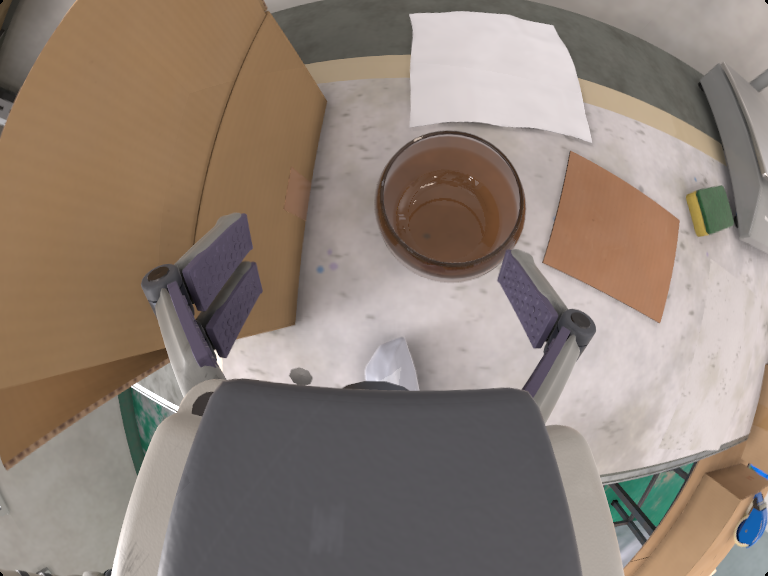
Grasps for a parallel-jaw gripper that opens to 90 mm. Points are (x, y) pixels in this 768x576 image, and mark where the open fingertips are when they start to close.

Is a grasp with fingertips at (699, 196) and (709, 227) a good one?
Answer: No

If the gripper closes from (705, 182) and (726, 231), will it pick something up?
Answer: Yes

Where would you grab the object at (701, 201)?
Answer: [[698, 184], [714, 238]]

